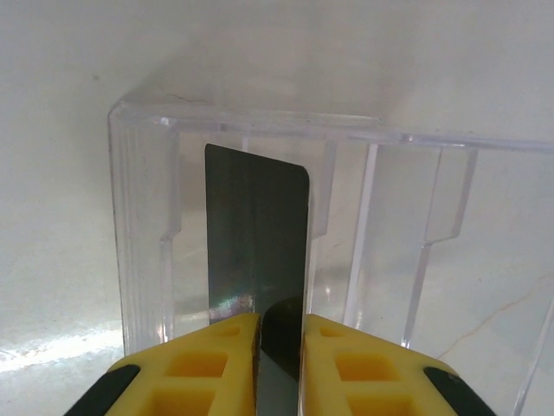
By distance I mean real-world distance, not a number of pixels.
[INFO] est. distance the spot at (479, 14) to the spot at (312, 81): 0.072m
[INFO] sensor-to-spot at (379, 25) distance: 0.119m
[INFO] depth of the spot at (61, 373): 0.123m
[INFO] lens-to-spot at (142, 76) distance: 0.103m
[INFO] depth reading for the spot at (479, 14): 0.129m
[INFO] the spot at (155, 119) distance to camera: 0.108m
